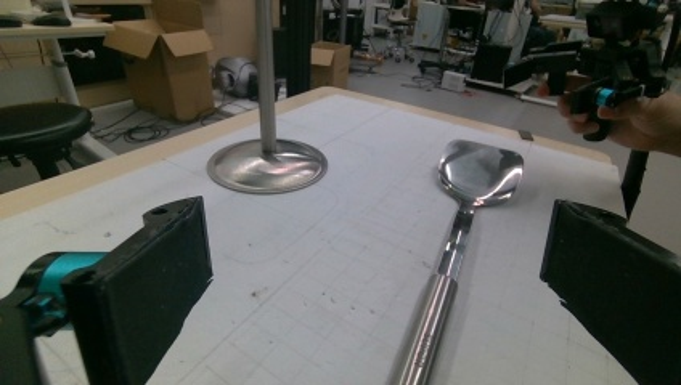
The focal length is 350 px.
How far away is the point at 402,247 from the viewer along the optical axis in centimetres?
32.1

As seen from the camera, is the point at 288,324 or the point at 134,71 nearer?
the point at 288,324

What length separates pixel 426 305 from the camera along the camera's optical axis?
256mm

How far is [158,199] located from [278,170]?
0.439 feet

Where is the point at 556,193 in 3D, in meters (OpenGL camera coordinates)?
(0.275, -0.002, -0.436)

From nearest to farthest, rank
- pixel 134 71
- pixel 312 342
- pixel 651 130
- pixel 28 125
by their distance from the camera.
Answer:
pixel 312 342, pixel 651 130, pixel 28 125, pixel 134 71

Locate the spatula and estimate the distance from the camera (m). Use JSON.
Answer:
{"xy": [474, 175], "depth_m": 0.428}

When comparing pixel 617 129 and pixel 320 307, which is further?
pixel 617 129

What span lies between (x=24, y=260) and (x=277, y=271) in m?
0.200

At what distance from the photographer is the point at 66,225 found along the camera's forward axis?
1.036ft

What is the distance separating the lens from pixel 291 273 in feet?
0.927

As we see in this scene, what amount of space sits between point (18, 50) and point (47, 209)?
1.782m

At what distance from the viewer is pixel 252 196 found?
37.9cm

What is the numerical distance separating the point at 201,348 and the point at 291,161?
26.3 cm

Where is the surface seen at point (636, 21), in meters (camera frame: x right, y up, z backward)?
(0.283, 0.162, -0.329)

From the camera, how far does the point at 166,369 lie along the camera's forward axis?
8.08 inches

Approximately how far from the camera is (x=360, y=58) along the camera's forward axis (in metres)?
3.966

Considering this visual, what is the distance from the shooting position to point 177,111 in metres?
2.112
